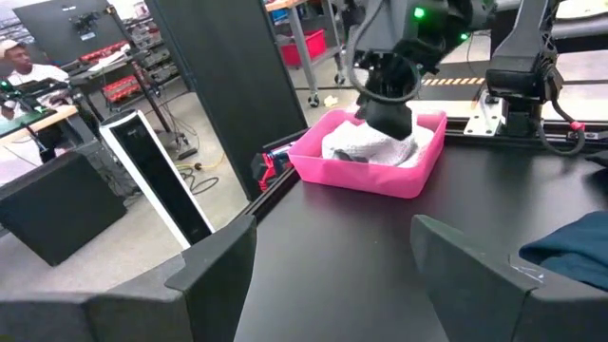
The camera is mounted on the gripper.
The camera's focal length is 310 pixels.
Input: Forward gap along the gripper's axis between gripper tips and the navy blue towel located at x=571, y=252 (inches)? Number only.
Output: 6.5
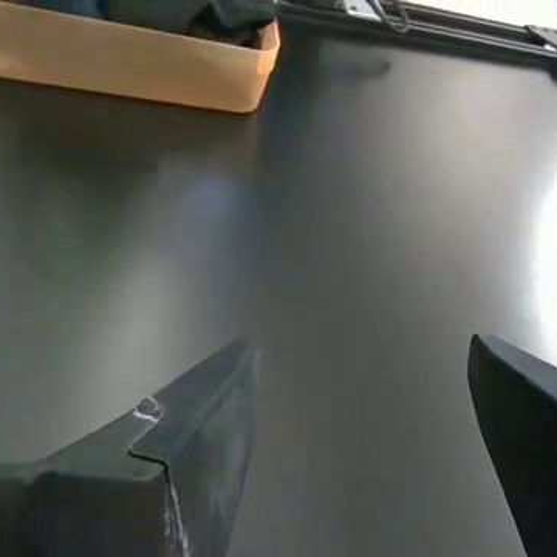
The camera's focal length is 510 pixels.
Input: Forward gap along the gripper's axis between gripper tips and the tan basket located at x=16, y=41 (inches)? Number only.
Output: 12.3
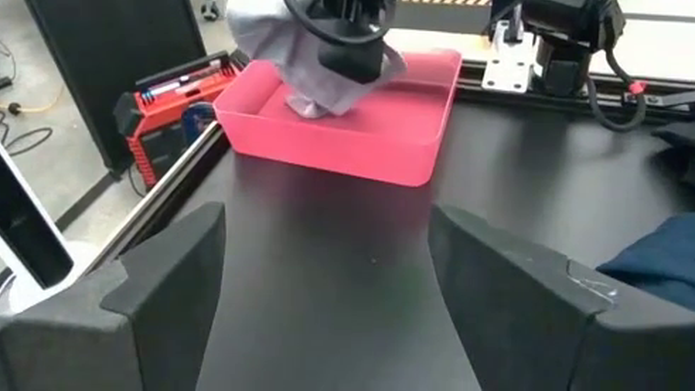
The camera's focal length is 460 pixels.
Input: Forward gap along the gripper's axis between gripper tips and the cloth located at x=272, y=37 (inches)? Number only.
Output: 15.3
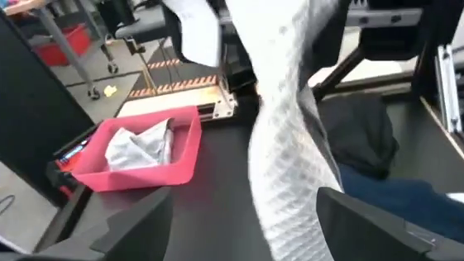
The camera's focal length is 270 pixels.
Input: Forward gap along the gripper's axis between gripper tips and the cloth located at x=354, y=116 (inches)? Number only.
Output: 15.0
